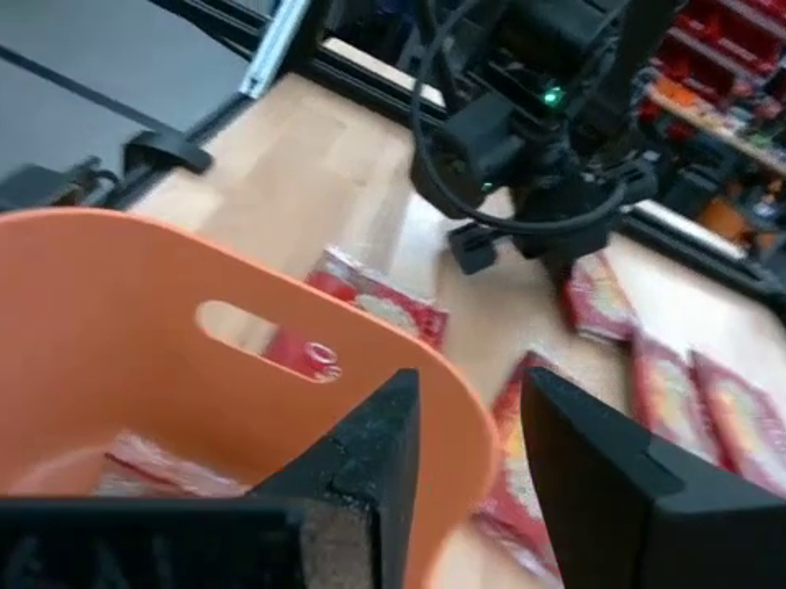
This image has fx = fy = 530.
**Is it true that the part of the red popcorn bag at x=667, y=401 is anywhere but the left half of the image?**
yes

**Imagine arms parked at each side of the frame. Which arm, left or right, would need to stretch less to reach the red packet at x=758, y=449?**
right

